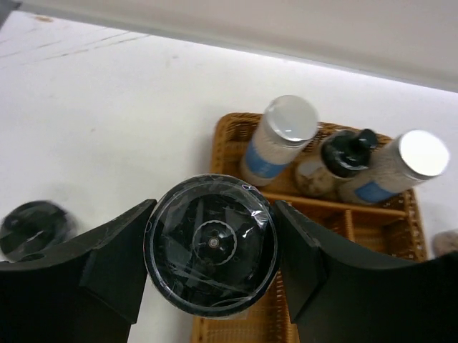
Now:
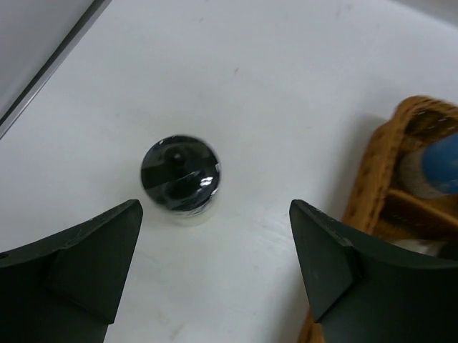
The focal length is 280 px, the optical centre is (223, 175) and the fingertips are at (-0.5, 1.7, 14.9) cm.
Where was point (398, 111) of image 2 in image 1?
[216, 129]
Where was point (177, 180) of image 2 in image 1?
[28, 240]
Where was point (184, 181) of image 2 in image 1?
[35, 239]
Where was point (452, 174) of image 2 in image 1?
[258, 164]
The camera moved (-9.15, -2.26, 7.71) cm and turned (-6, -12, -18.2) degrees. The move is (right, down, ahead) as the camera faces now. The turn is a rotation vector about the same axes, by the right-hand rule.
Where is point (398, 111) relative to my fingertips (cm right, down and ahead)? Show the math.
Match in image 1: (216, 129)
Lens distortion: small
Without the rotation = (216, 129) rotated by (6, 12, 18.2) degrees = (295, 107)
Disparity in x = 295 - 398 = -103 px
Pixels from centre = 295 - 223 = 72 px
Depth = (focal length · move right - pixels from centre · move ahead) / disparity = (280 · (-9.15) - 72 · 7.71) / (-103) = (-2562 - 555.12) / (-103) = -3117.12 / (-103) = 30.3 cm
Right of the camera ≈ 19.1 cm
Down from the camera ≈ -7.1 cm
Offset = (right, down, depth) - fingertips = (19.1, -7.1, 30.3) - (-0.5, 1.7, 14.9) = (19.6, -8.8, 15.4) cm
Between the fingers? no
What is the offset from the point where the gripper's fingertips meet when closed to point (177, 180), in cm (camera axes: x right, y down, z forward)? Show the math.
Match in image 1: (28, 240)
Lens distortion: small
Without the rotation = (28, 240) rotated by (6, 12, 18.2) degrees = (101, 157)
Disparity in x = 101 - 177 = -76 px
Pixels from centre = 101 - 223 = -122 px
Depth = (focal length · move right - pixels from centre · move ahead) / disparity = (280 · (-9.15) - (-122) · 7.71) / (-76) = (-2562 - (-940.62)) / (-76) = -1621.38 / (-76) = 21.3 cm
Right of the camera = (x - centre x) · depth / focal length = (177 - 223) · 21.3 / 280 = -3.5 cm
Down from the camera = (y - centre y) · depth / focal length = (180 - 175) · 21.3 / 280 = 0.4 cm
Offset = (right, down, depth) - fingertips = (-3.5, 0.4, 21.3) - (-0.5, 1.7, 14.9) = (-3.0, -1.3, 6.4) cm
Between the fingers? no
